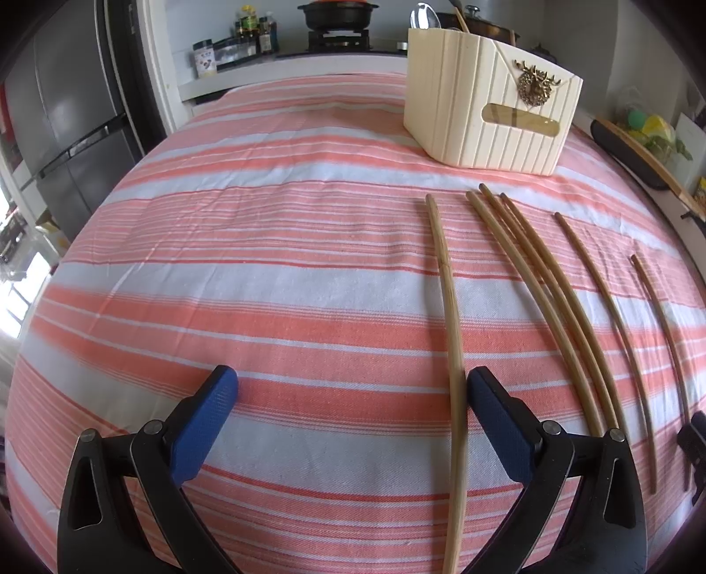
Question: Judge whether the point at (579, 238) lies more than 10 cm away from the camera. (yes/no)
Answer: yes

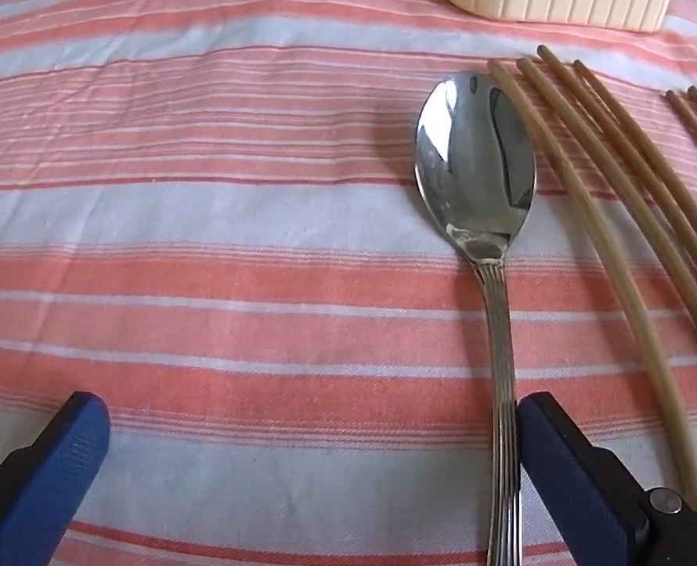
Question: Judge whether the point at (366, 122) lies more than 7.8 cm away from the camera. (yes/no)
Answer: yes

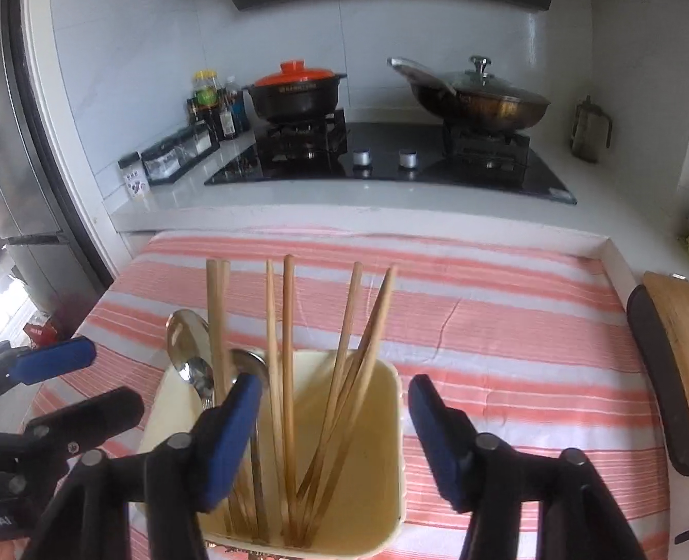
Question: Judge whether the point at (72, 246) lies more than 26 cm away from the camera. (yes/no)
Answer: yes

